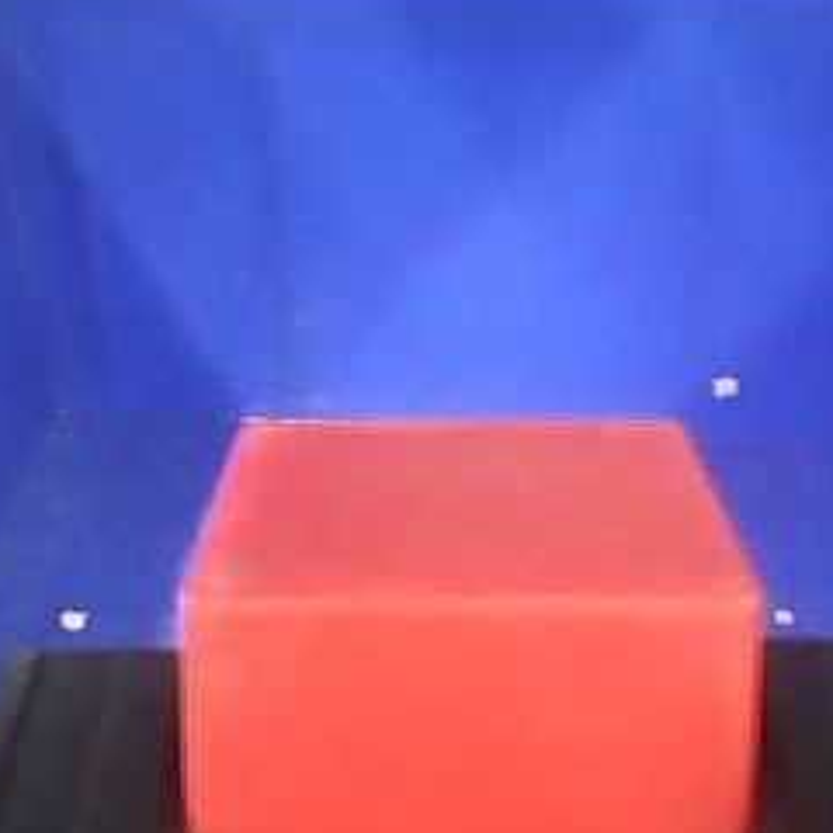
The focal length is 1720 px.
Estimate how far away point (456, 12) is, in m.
0.494
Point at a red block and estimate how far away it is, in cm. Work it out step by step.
Location: (473, 640)
Edge pixels: (185, 758), (754, 758)
Size in the image = 754 - 185 = 569 px
Actual size ≈ 3.5 cm
Depth = focal length · actual size / size in the image = 1720 · 3.5 / 569 = 10.6 cm
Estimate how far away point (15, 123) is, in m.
0.532
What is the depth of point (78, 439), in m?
0.577
